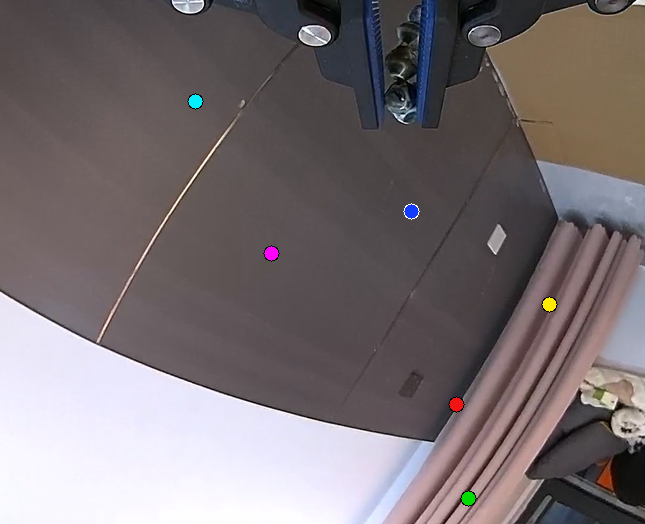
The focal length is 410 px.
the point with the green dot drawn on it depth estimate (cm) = 133
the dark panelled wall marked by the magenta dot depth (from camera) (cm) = 93
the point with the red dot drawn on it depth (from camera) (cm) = 169
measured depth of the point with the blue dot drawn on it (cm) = 113
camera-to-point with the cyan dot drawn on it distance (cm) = 71
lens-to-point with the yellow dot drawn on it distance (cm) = 153
